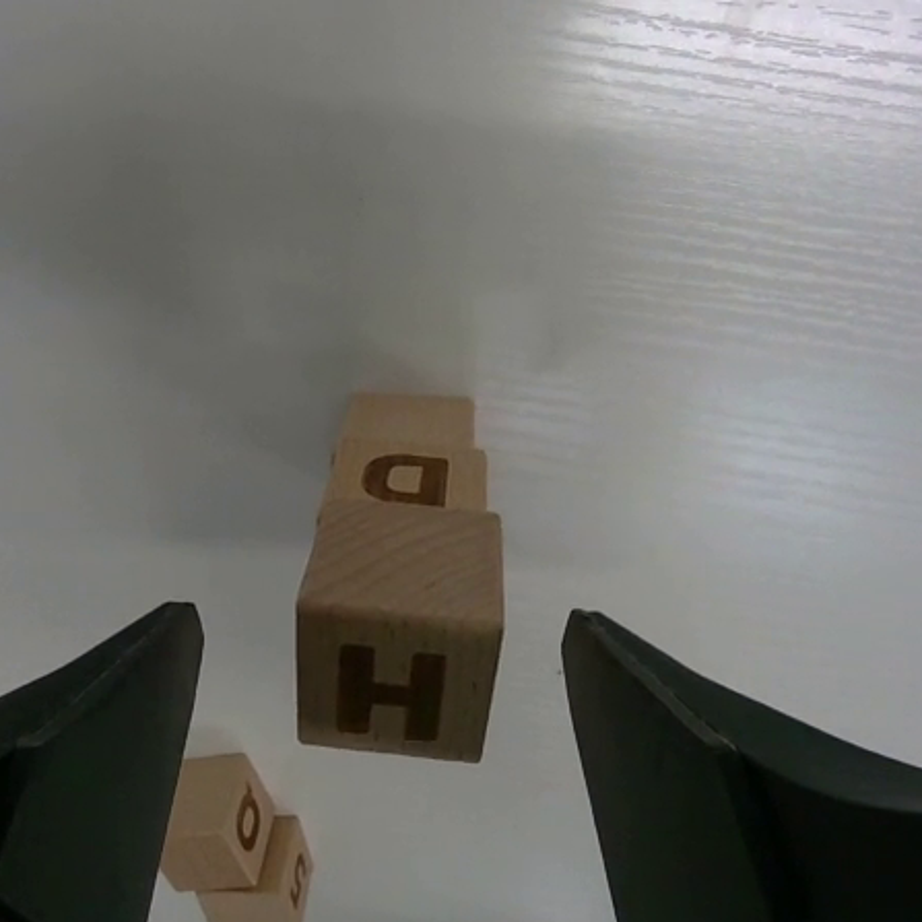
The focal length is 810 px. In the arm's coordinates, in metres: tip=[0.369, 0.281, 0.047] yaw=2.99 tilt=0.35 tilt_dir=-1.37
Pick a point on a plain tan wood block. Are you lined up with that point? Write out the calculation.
Plain tan wood block: at (267, 912)
Going straight down, the gripper lands at: (375, 622)
Offset right in the image ≈ -0.042 m
Offset up in the image ≈ -0.154 m
Image right, in the arm's axes = (cos(yaw), sin(yaw)) = (cos(2.99), sin(2.99)) = (-0.989, 0.151)
Image up, in the arm's axes = (-sin(yaw), cos(yaw)) = (-0.151, -0.989)
Move = offset right × image right + offset up × image up = -0.042 × (-0.989, 0.151) + (-0.154) × (-0.151, -0.989) = (0.065, 0.146) m
Target = tip + move = (0.369, 0.281) + (0.065, 0.146) = (0.434, 0.427) m
Distance to move = √(0.065² + 0.146²) = 0.160 m
Lined up (within 0.02 m)? 0.160 ≥ 0.02, so no
